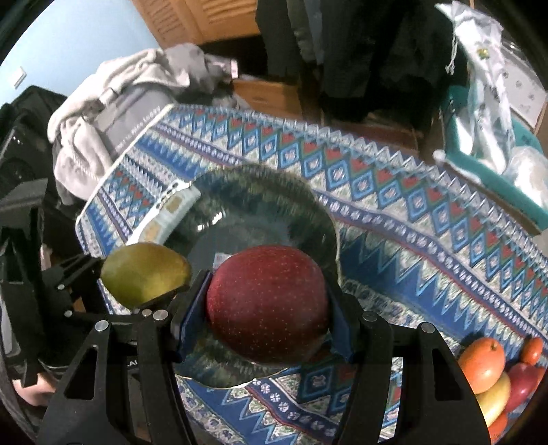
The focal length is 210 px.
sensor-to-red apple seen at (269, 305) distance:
7.9 cm.
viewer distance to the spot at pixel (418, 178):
19.6 cm.
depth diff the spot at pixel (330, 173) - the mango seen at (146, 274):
11.0 cm.
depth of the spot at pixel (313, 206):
19.5 cm.
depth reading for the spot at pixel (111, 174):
38.4 cm.
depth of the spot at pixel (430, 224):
17.3 cm.
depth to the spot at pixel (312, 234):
19.6 cm.
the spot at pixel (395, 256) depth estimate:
17.5 cm.
